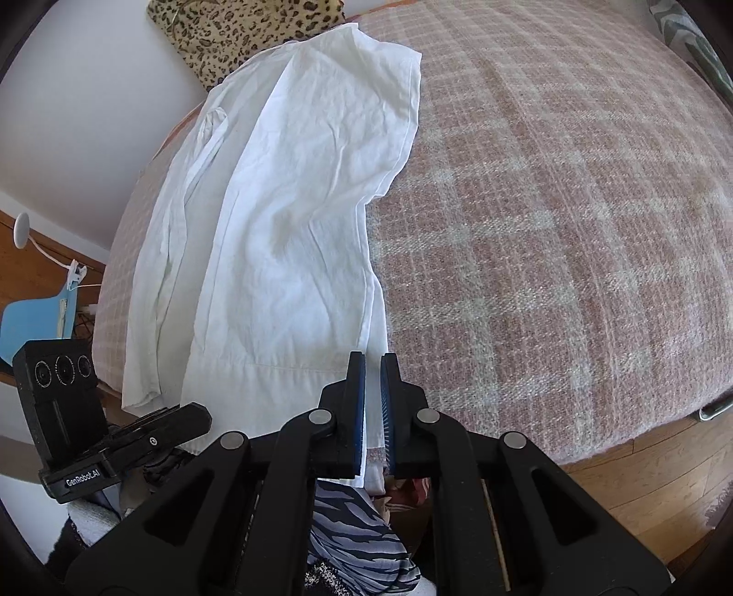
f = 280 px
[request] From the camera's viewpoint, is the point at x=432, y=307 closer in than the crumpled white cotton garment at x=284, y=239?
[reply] Yes.
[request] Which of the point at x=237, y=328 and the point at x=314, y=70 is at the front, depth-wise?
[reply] The point at x=237, y=328.
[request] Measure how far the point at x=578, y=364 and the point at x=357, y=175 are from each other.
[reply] 0.17 m.
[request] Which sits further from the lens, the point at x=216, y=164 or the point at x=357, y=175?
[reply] The point at x=216, y=164.
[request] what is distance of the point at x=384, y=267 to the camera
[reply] 0.16 m.
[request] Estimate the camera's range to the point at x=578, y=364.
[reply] 0.11 m.
